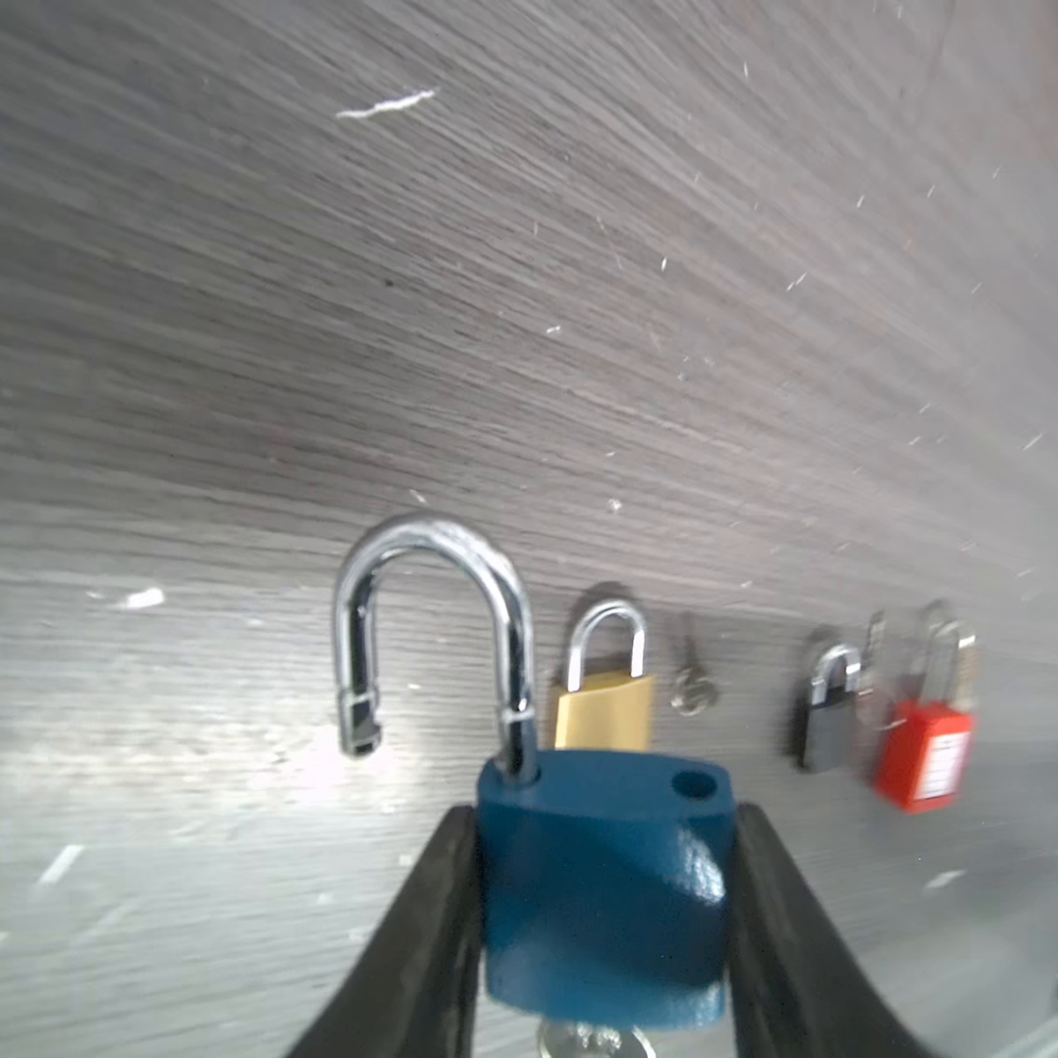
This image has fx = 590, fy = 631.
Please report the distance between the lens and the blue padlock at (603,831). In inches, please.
I'd estimate 3.2 in.
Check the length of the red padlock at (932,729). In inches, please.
Probably 3.8 in.
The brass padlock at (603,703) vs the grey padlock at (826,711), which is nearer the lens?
The brass padlock is in front.
